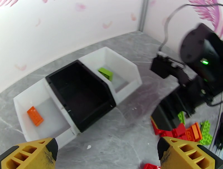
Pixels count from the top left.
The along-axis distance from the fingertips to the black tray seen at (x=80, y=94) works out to 255 millimeters.
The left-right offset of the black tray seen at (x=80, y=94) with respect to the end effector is 88 millimeters to the left.
